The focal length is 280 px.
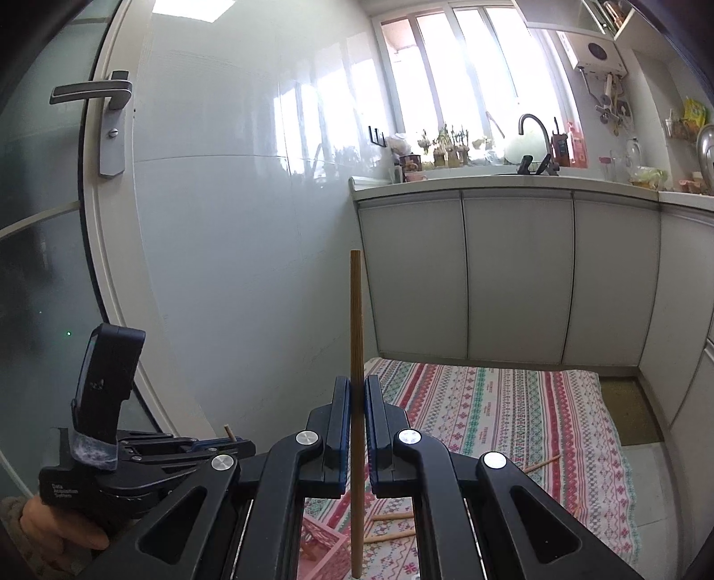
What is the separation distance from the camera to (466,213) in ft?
2.788

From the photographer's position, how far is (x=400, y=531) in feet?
0.931

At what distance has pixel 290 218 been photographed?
712mm

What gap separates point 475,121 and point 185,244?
1581mm

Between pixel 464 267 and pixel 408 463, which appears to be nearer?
pixel 408 463

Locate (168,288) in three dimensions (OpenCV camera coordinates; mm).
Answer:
(-357, -47, 423)

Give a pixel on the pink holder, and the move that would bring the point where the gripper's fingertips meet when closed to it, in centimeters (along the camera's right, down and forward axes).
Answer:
[325,546], offset (-4.4, 26.2, 12.7)

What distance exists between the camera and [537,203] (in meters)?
0.718

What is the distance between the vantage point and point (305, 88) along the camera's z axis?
2.239 feet

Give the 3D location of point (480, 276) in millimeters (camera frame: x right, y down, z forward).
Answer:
(437, -131, 911)

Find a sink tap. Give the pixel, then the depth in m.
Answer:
(548, 140), 0.859 m

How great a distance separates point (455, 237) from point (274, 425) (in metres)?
0.838

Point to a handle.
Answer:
(93, 93)

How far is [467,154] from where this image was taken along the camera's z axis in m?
1.244

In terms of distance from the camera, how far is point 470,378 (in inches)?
22.92

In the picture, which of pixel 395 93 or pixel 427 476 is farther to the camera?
pixel 395 93

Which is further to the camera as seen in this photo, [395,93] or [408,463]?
[395,93]

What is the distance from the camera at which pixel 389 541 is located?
0.271 metres

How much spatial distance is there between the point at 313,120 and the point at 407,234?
53.9 centimetres

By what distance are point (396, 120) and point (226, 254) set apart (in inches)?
57.19
